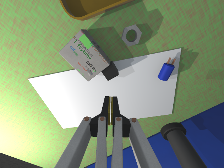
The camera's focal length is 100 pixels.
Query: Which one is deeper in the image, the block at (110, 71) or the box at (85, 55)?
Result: the block
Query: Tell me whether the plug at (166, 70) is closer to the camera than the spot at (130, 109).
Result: yes
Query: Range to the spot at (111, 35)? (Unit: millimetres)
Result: 225 millimetres
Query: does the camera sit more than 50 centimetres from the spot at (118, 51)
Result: no
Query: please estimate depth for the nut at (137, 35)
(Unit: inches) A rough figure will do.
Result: 8 inches
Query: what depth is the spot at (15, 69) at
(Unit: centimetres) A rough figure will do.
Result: 27 centimetres
